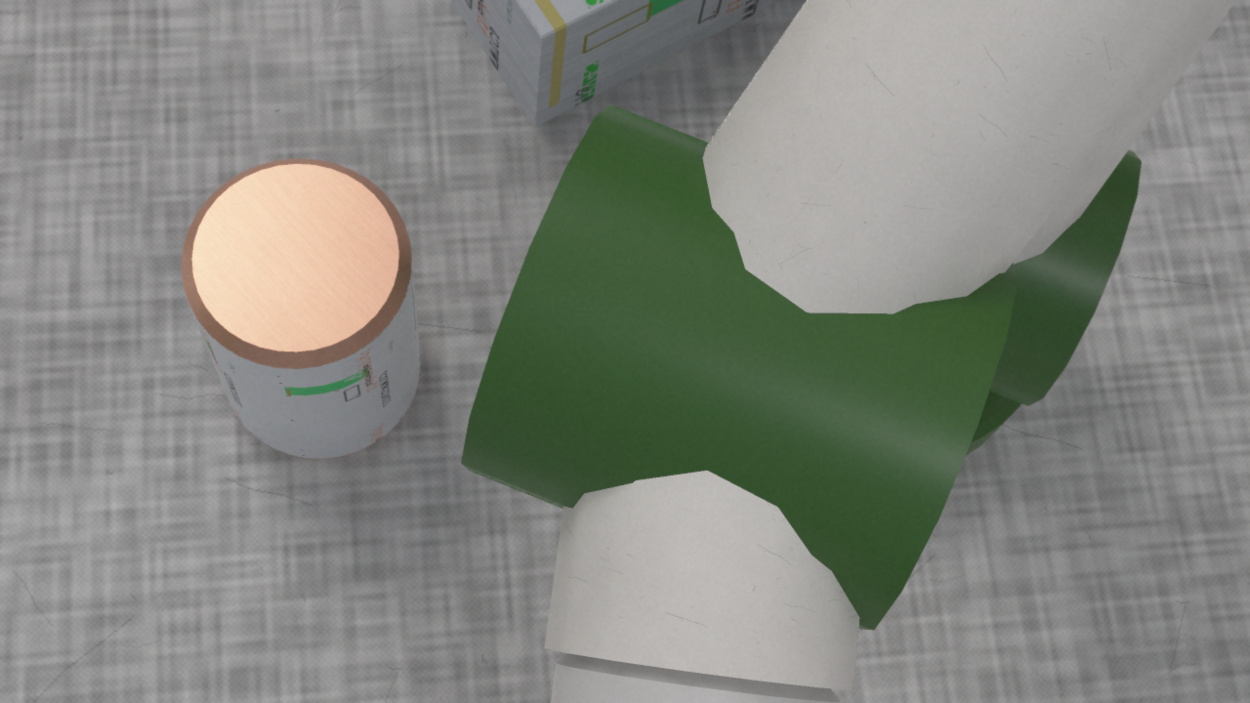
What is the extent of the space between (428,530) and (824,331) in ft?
1.022

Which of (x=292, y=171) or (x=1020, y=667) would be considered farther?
(x=1020, y=667)

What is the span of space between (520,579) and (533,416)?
0.912 feet

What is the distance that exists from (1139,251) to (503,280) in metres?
0.261

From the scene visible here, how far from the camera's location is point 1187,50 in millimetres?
442

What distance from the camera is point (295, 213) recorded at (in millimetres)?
559

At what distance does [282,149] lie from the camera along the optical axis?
687mm

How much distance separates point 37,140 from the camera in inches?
26.74

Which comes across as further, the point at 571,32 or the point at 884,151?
the point at 571,32

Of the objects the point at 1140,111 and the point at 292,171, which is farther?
the point at 292,171

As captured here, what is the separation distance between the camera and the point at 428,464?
0.647 metres

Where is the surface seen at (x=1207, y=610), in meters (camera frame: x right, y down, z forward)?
(0.222, 0.099, 0.654)

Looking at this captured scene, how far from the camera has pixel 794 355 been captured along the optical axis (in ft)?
1.167

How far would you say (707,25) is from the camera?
2.325 feet

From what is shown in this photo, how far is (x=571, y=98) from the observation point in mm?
694

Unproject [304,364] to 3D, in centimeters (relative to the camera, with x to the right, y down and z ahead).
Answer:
(-10.2, 0.4, 54.5)

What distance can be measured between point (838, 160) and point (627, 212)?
4.6cm

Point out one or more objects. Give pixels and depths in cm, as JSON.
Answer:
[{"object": "can", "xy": [306, 305], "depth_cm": 54.8}]
